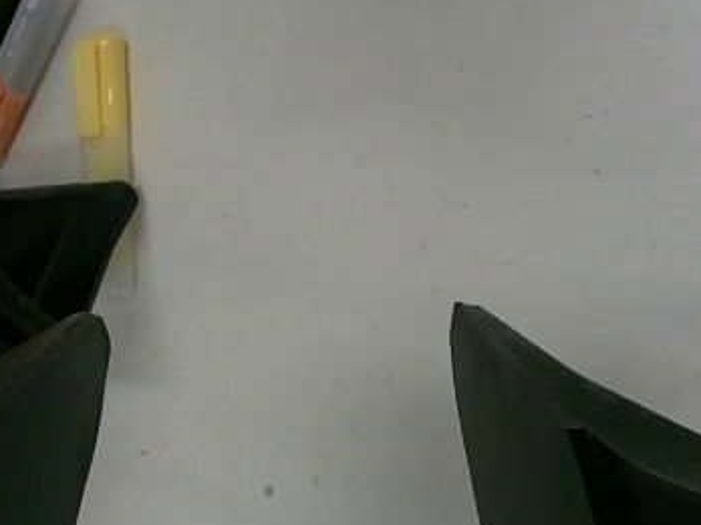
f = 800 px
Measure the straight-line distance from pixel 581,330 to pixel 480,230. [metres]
Straight line: 0.046 metres.
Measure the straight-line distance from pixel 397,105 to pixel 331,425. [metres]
Straight line: 0.126 metres.
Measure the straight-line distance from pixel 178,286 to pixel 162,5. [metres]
Straight line: 0.119 metres.
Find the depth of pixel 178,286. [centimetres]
34.1 centimetres from the camera.
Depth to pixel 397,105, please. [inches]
Close to 11.0 inches.
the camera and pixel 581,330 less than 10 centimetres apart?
No
